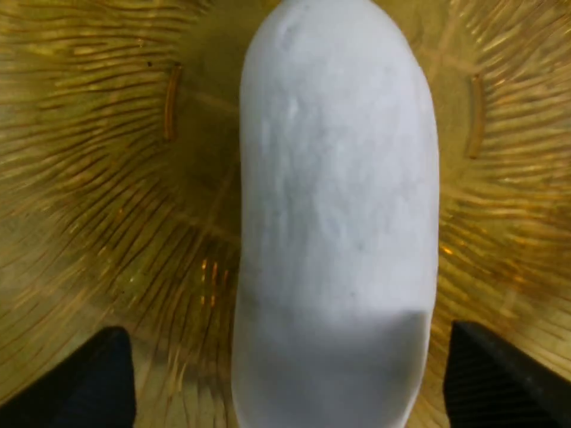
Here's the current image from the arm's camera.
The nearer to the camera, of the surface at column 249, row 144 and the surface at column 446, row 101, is the surface at column 249, row 144.
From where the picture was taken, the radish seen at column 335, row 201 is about 4.9 in away.
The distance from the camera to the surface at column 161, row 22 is 7.2 in.
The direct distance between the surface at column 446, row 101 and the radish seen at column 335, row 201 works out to 3.0 in.
